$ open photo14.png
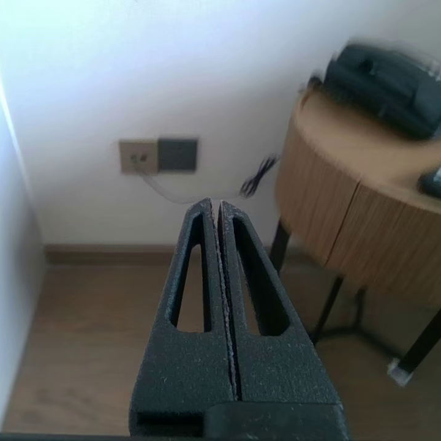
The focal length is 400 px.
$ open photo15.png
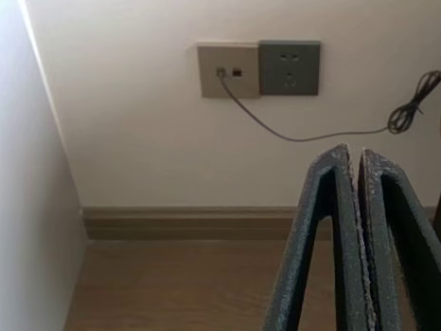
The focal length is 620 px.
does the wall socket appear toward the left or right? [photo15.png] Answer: Right
